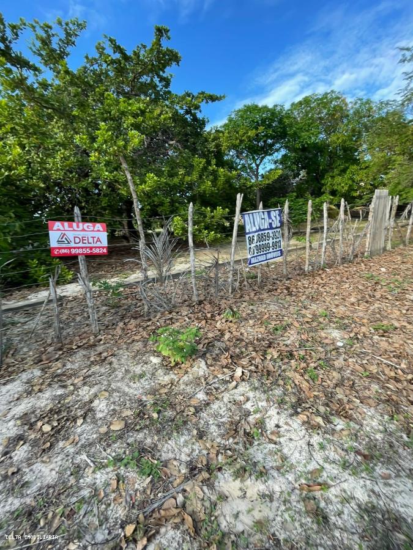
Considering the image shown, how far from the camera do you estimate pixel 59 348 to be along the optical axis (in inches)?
118

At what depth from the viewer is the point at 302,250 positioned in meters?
8.62

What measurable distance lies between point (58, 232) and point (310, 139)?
62.2 ft

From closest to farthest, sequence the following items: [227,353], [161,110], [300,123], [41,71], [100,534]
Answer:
1. [100,534]
2. [227,353]
3. [41,71]
4. [161,110]
5. [300,123]

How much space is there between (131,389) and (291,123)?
20.5 meters

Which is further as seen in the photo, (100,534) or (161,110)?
(161,110)

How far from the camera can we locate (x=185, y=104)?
8828 mm

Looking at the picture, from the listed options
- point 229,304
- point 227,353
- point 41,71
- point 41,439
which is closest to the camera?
point 41,439

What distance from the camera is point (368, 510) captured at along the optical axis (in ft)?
4.43

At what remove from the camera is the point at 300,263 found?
660 cm

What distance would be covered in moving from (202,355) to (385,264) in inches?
231

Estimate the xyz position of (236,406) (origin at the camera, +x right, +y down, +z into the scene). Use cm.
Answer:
(29, 126, 209)

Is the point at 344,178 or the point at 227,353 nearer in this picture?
the point at 227,353

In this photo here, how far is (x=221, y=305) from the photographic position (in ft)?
13.0

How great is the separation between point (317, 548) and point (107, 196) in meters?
9.47

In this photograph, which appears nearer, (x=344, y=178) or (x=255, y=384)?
(x=255, y=384)

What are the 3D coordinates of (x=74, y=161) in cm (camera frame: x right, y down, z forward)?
(-394, -340, 655)

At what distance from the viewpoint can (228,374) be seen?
96.7 inches

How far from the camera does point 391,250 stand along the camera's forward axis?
733cm

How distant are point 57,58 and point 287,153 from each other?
49.5 ft

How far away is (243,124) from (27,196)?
44.5ft

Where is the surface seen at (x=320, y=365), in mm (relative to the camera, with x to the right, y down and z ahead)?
(1316, 1045, 2518)

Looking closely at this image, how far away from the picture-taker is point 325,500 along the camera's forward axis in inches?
55.2
